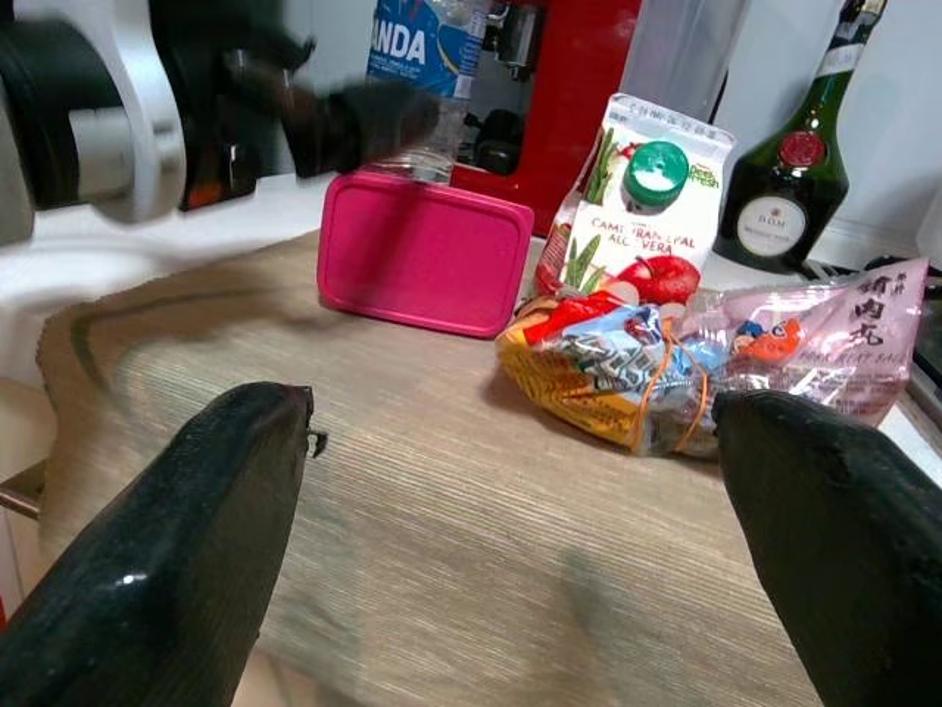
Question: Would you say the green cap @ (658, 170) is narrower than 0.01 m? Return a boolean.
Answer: False

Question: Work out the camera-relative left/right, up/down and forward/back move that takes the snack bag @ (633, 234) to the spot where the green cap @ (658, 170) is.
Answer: Right 0.010 m; up 0.029 m; back 0.007 m.

